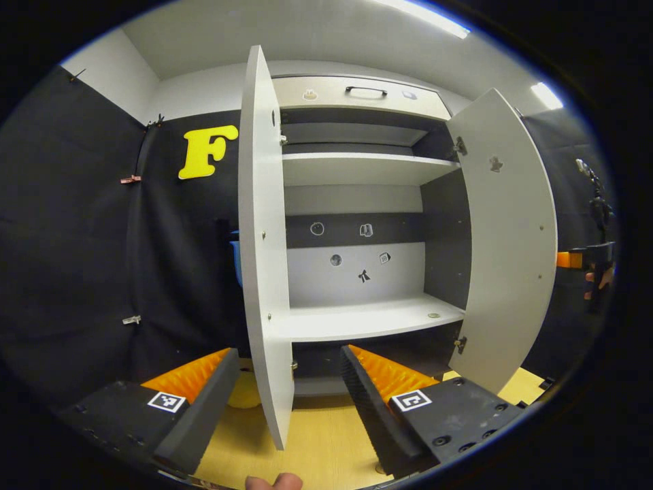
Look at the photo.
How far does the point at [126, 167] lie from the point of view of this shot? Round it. Approx. 62 cm.
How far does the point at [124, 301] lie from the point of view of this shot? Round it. Approx. 59 cm.
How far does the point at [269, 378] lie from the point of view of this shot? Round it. Approx. 19 cm.
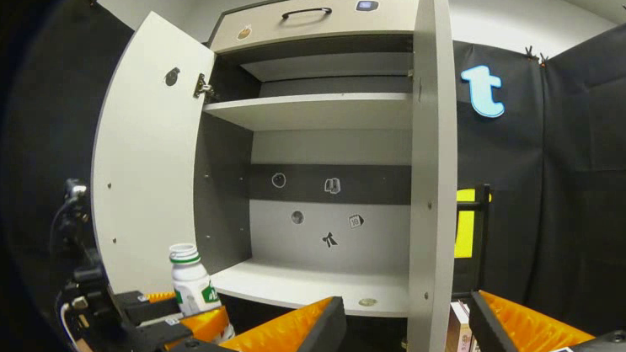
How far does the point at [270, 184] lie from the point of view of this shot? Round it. Approx. 85 cm.
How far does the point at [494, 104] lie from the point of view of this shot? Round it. Approx. 95 cm.
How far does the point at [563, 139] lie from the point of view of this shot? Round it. Approx. 75 cm.
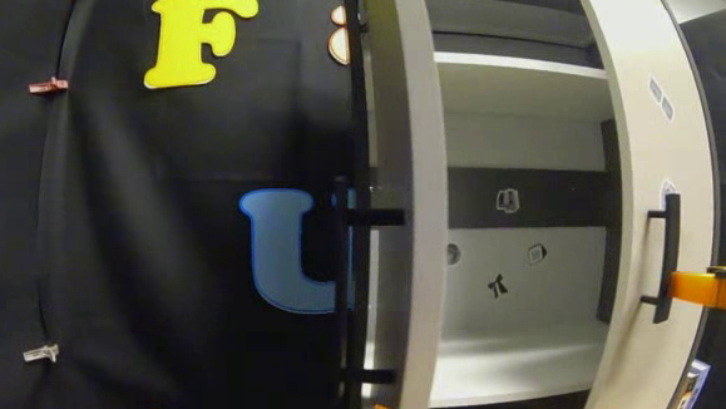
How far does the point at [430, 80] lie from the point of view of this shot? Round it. Approx. 18 cm.
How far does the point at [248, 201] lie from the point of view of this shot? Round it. Approx. 89 cm.
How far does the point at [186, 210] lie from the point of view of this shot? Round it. Approx. 86 cm.
